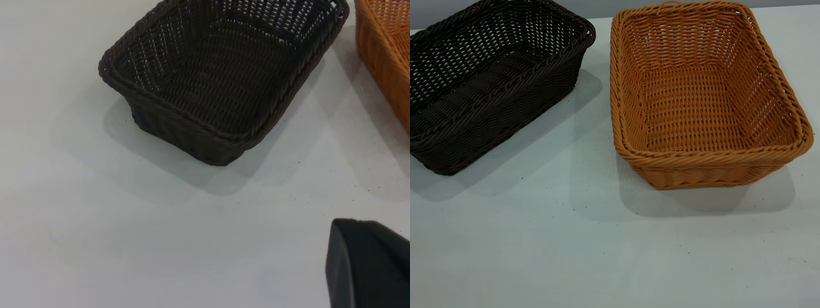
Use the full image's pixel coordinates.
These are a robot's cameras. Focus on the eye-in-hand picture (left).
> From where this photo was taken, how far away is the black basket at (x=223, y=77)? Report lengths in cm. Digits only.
56.2
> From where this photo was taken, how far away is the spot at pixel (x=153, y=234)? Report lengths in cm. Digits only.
43.8
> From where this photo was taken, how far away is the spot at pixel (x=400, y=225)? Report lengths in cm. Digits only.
45.6
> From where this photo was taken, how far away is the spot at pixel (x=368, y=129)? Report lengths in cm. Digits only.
53.7
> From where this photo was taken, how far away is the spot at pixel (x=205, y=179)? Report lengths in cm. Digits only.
48.2
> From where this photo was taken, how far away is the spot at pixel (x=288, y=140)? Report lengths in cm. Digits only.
52.1
